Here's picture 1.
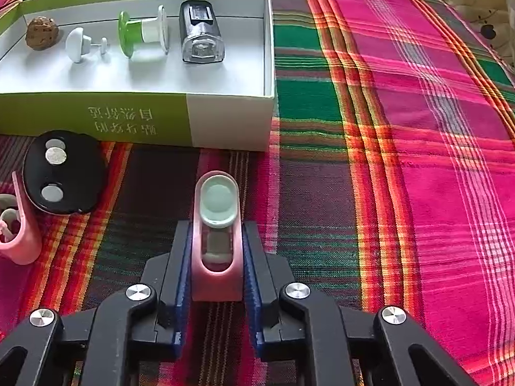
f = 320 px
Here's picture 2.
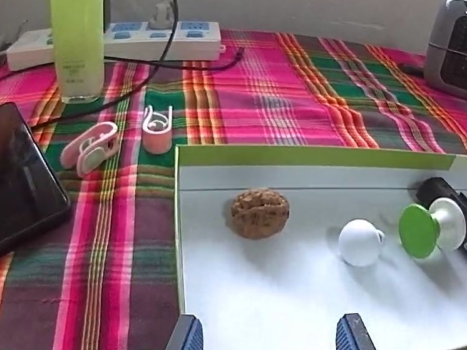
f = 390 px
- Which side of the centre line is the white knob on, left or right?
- Right
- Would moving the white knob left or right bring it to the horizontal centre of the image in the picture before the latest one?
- Right
